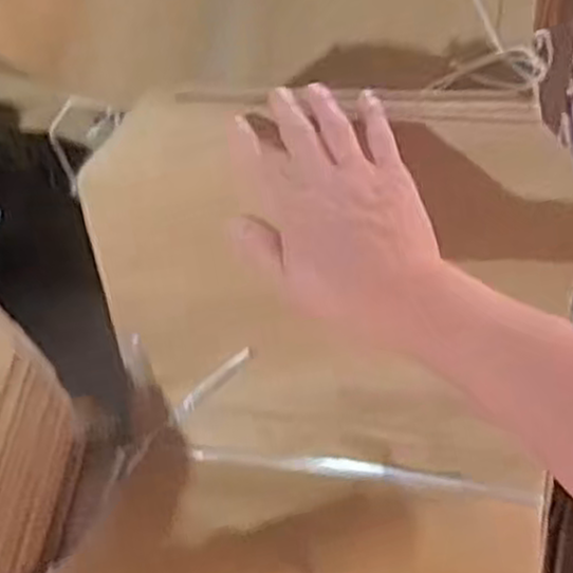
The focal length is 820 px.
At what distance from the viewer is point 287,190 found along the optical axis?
1.655 ft

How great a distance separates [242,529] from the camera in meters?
0.645

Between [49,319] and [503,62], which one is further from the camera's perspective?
[49,319]

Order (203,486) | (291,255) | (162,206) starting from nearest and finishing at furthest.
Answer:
(291,255), (162,206), (203,486)

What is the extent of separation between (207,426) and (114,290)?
0.472 feet

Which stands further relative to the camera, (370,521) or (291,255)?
(370,521)

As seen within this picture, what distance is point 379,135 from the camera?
0.524m

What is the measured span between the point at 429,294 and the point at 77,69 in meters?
0.498

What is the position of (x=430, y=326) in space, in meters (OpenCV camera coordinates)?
(0.078, 0.022, 0.442)

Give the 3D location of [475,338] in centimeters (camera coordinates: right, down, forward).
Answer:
(9.8, 2.8, 42.3)

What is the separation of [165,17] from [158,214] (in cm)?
29.8

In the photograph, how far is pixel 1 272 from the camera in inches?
49.89

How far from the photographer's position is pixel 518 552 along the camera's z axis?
588 mm

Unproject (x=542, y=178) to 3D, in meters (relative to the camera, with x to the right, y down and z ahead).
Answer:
(0.171, -0.070, 0.558)

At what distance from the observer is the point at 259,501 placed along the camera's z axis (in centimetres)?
66.3

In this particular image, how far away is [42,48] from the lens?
804 mm

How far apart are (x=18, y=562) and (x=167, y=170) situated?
1.034ft

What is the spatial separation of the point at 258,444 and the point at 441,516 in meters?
0.174

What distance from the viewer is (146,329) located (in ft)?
2.266

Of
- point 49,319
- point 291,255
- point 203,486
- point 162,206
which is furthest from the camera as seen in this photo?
point 49,319

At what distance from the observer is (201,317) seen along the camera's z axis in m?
0.684

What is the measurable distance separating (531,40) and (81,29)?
0.410 m
